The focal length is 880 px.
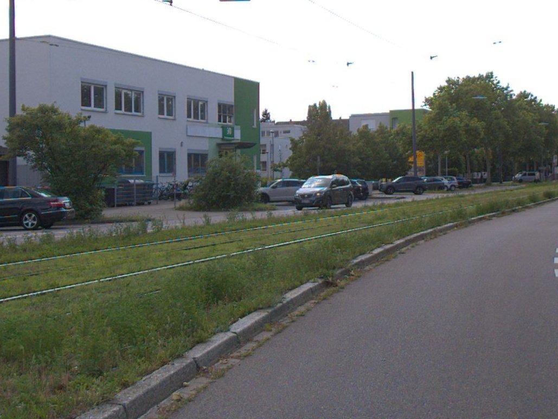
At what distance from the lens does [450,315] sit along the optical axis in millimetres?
9457

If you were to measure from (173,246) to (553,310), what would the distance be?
1091 cm

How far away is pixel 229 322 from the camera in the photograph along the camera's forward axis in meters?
8.14

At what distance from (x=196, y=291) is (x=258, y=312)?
0.65 metres

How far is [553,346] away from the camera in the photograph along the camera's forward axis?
791 centimetres

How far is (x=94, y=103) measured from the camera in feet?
174

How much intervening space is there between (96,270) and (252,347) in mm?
7486

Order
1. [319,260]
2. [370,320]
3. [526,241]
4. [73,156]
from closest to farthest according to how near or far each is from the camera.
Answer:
[370,320] < [319,260] < [526,241] < [73,156]

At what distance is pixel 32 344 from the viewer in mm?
6579

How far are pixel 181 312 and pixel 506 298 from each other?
4.62 metres

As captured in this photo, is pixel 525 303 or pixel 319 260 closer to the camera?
pixel 525 303

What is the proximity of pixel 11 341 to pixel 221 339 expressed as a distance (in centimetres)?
170

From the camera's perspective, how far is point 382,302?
33.2ft

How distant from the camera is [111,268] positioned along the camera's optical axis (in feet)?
47.8

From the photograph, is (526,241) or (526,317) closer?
(526,317)

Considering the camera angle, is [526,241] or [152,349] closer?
[152,349]

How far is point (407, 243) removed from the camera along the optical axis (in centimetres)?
1838

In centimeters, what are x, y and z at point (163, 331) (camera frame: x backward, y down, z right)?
(-747, 99, -98)

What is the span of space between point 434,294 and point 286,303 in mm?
2475

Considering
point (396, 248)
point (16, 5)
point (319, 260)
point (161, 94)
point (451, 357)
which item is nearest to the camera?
point (451, 357)

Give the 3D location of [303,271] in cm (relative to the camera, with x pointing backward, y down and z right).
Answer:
(-1130, 75, 31)

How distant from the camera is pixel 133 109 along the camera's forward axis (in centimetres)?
5732

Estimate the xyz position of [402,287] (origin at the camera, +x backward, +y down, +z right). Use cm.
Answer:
(-1157, 97, 161)
